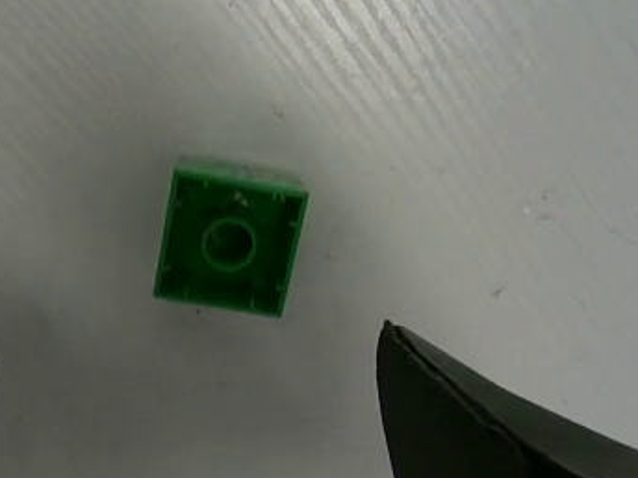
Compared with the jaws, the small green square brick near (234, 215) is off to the right.
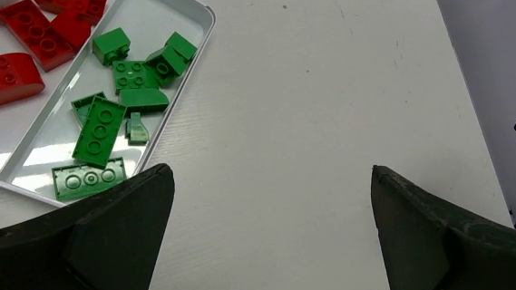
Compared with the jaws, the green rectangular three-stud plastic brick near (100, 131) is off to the left.
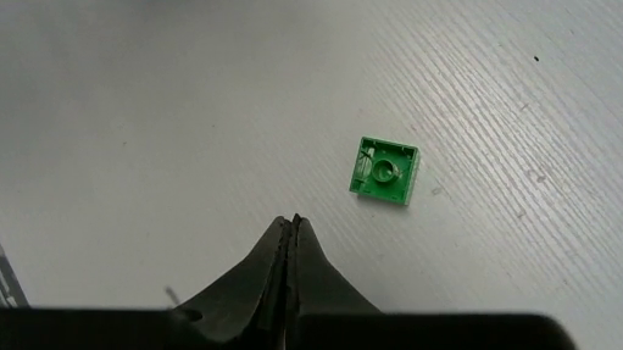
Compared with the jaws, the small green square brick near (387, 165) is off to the right.
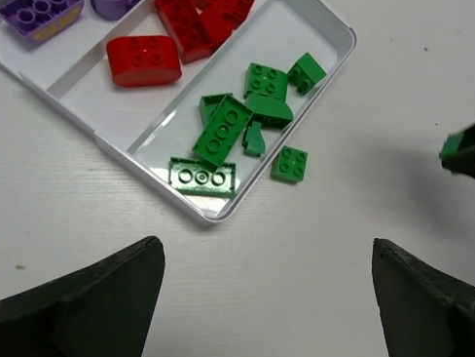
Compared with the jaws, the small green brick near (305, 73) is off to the right.
